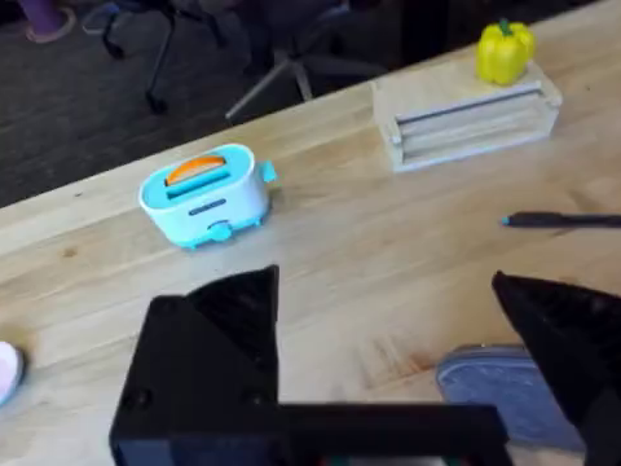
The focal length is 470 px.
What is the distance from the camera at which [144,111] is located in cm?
201.3

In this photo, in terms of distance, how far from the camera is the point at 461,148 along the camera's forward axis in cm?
56.2

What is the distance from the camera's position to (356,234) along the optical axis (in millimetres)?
531

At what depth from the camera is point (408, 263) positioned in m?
0.51

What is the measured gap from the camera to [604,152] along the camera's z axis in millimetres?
530

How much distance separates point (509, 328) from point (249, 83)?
1742mm

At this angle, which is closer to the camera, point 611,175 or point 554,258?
point 554,258

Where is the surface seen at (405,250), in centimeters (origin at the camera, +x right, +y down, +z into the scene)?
(10.1, 1.9, 51.2)

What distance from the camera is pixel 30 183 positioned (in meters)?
1.91

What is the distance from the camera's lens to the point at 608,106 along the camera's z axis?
0.56 m

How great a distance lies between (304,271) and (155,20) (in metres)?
2.28

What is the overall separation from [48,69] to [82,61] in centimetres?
18.8

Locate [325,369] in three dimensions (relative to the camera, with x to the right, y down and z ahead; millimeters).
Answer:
(14, 135, 466)

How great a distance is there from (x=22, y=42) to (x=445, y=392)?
2.91 metres

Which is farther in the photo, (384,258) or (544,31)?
(544,31)

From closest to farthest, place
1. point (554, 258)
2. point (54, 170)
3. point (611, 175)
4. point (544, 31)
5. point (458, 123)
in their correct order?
point (554, 258) → point (611, 175) → point (458, 123) → point (544, 31) → point (54, 170)

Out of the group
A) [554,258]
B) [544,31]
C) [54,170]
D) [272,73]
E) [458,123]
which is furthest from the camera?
[54,170]

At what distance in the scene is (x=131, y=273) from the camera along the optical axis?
0.56m

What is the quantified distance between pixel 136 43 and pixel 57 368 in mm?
2156

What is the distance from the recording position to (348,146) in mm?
592

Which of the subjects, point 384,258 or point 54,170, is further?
point 54,170

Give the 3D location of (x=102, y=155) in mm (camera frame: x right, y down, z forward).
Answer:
(-865, -320, 1916)

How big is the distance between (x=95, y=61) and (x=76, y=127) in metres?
0.45
